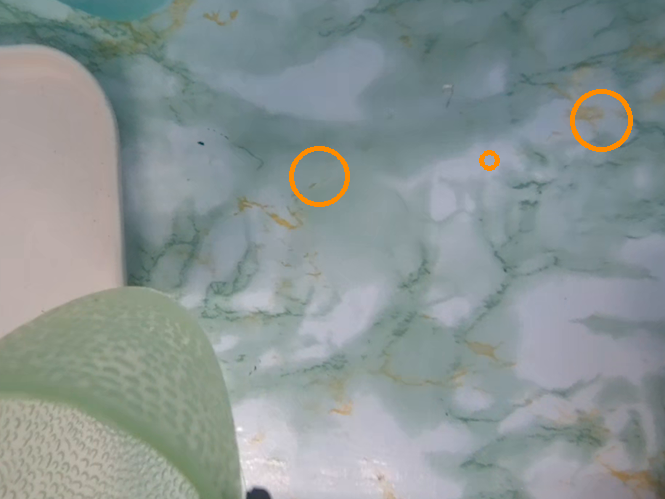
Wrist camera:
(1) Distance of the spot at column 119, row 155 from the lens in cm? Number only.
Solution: 18.4
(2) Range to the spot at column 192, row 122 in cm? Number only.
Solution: 19.4
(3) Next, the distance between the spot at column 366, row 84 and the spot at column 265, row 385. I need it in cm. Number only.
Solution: 12.4
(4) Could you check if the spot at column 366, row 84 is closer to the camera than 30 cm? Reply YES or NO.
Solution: YES.
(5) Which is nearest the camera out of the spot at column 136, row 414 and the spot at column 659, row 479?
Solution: spot at column 136, row 414
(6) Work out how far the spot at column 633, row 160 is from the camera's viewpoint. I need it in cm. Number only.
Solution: 21.9
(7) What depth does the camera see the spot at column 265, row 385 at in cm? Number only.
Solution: 21.1
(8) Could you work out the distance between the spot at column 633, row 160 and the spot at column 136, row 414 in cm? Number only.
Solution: 21.1
